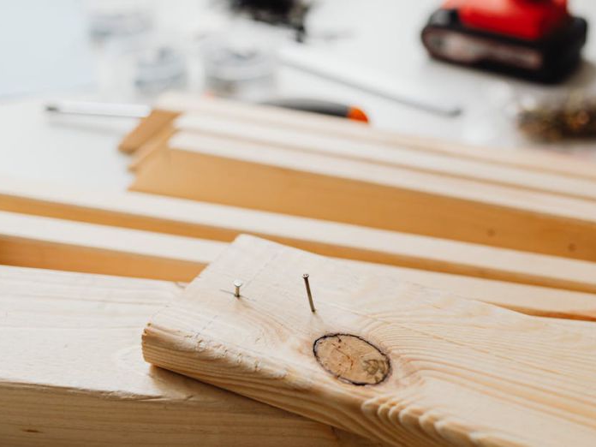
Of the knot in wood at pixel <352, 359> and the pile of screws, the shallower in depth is the knot in wood.
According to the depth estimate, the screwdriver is sixty-seven centimetres from the camera.
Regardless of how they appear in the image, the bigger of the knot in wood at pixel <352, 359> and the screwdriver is the screwdriver.
